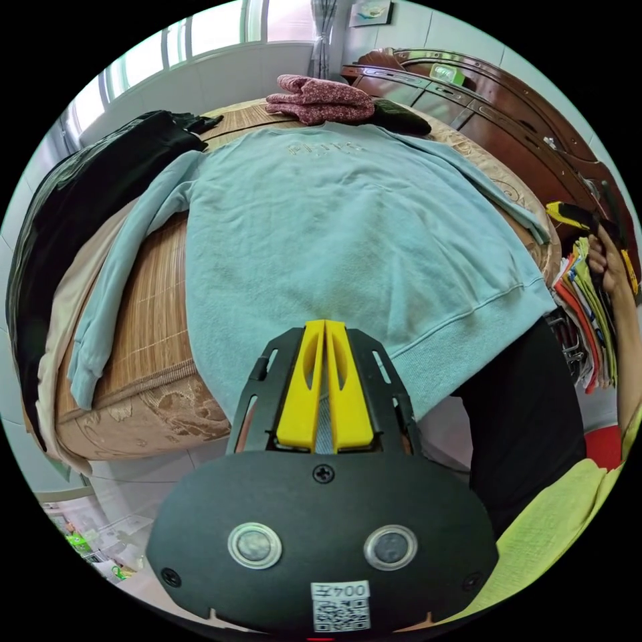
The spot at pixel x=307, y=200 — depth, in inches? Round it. 10 in
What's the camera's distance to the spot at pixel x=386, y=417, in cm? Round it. 7 cm
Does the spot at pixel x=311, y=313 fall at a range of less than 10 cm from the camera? no
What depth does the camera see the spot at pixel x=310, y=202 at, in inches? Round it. 10 in
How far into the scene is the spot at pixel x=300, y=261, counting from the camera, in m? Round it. 0.22 m
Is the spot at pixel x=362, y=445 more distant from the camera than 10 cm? no
